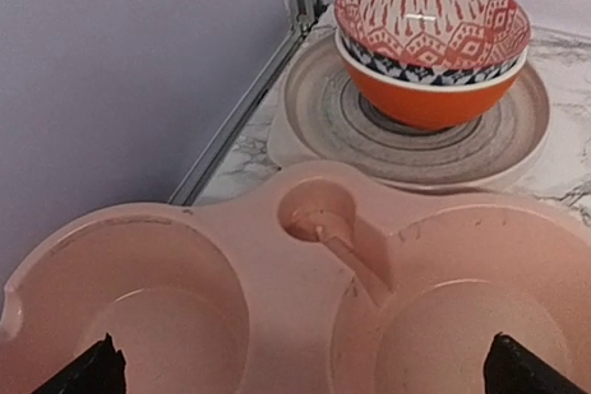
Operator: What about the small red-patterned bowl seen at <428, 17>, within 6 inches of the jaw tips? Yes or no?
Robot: No.
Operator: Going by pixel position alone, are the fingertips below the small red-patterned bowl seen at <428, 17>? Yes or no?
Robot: Yes.
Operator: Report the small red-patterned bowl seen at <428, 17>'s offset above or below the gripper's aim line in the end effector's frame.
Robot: Up: 2.0 inches.
